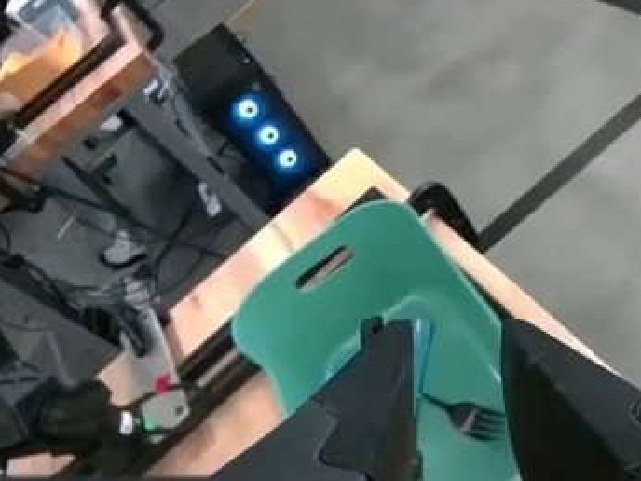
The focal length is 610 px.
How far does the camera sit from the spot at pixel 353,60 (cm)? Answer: Close to 263.4 cm.
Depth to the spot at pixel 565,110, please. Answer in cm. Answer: 176.8 cm or so.
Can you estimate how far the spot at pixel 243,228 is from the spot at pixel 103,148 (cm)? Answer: Around 116.8 cm.
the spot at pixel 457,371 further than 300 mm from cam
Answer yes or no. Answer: Yes.
